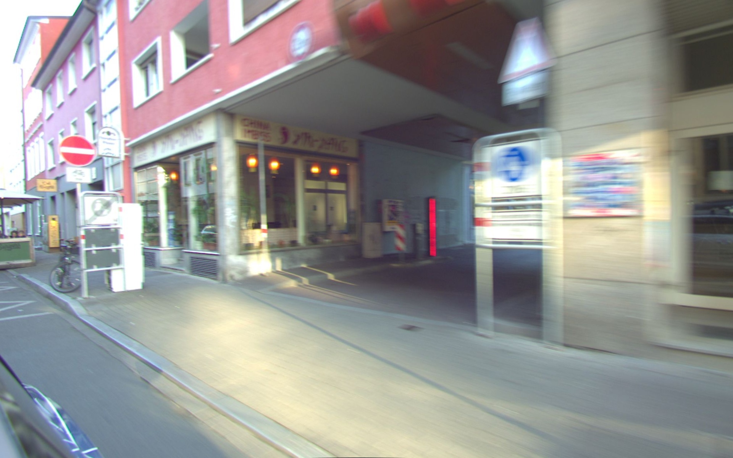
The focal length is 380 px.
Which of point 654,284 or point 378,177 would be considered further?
point 378,177

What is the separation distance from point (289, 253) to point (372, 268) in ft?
7.23

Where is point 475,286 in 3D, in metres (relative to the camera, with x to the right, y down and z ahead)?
(2.25, 1.13, 7.48)

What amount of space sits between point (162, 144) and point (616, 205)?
11106 mm

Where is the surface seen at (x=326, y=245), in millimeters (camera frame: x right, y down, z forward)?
(-972, 513, 10935)

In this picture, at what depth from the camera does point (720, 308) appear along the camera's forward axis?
14.2 ft

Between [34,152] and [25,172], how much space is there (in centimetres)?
334

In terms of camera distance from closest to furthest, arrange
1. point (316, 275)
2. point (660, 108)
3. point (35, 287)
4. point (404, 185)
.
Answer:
point (660, 108) < point (316, 275) < point (35, 287) < point (404, 185)

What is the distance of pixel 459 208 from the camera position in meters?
16.7

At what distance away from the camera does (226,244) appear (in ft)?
28.3

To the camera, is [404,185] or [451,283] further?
[404,185]

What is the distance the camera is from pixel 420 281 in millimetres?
8543

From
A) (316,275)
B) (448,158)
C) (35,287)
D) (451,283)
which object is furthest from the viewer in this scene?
(448,158)

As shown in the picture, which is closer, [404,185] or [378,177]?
[378,177]

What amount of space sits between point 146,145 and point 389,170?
304 inches

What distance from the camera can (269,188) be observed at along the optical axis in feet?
54.0

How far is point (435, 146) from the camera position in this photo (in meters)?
13.0

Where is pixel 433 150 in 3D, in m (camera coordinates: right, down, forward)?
(2.65, -2.74, 13.89)

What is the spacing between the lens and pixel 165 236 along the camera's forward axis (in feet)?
38.0

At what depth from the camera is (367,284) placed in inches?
329

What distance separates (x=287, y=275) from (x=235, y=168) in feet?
8.79

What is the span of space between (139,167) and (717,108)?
13724 mm

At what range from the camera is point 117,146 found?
12.7 m
